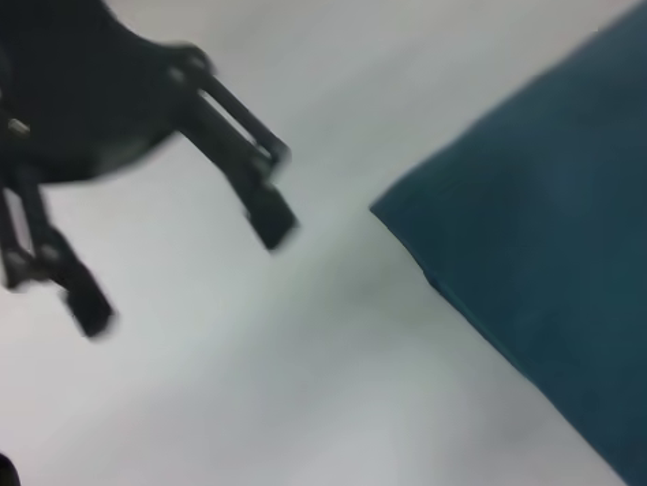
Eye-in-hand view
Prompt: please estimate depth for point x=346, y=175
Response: About 43.8cm.

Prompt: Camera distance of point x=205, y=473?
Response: The camera is 36.4cm from point x=205, y=473.

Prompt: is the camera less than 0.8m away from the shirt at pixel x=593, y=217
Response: Yes

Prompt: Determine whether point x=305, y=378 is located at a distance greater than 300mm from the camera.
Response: Yes

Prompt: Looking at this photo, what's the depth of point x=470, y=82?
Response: Around 43.6cm.

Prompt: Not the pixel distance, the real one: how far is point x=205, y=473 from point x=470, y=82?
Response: About 23.7cm apart.

